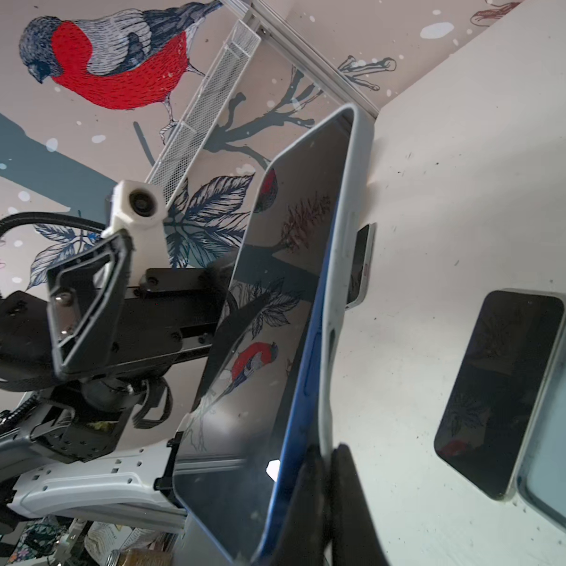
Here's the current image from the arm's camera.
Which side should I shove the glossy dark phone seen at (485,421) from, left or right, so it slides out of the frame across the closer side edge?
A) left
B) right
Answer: A)
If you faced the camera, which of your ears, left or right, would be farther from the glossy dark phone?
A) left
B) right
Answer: B)
